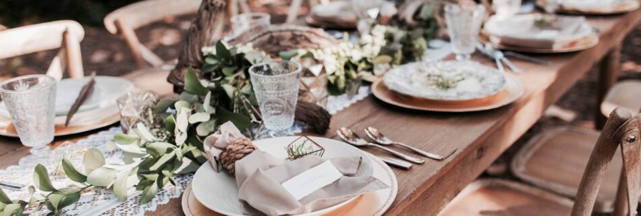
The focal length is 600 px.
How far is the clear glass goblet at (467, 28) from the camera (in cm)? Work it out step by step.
Edges: (464, 4), (464, 59)
Real span ≈ 13.5 cm
Apparent span = 59 - 4 = 55 px
Depth = focal length * real span / apparent span = 600 * 13.5 / 55 = 147.3 cm
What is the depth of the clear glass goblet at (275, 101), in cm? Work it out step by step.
Edges: (275, 60), (275, 132)
Real span ≈ 12.4 cm
Apparent span = 132 - 60 = 72 px
Depth = focal length * real span / apparent span = 600 * 12.4 / 72 = 103.3 cm
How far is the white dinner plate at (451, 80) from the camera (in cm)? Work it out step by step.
Edges: (382, 80), (505, 80)
Real span ≈ 26.9 cm
Apparent span = 505 - 382 = 123 px
Depth = focal length * real span / apparent span = 600 * 26.9 / 123 = 131.2 cm
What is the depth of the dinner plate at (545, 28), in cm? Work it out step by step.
Edges: (483, 26), (592, 31)
Real span ≈ 31.2 cm
Apparent span = sqrt((592 - 483)^2 + (31 - 26)^2) = 109 px
Depth = focal length * real span / apparent span = 600 * 31.2 / 109 = 171.7 cm
